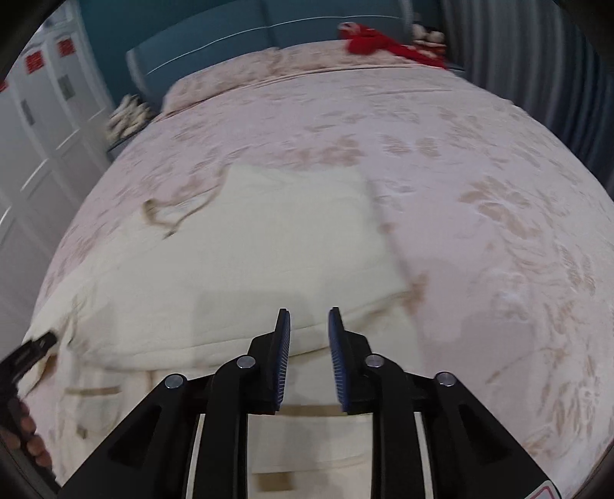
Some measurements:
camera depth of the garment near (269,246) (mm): 250
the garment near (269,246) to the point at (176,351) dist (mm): 148
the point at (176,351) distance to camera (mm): 198
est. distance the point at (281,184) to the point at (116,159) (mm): 1051
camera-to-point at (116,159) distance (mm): 776
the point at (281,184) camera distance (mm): 311
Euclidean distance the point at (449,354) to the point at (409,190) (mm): 219
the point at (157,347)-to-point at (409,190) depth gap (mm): 98
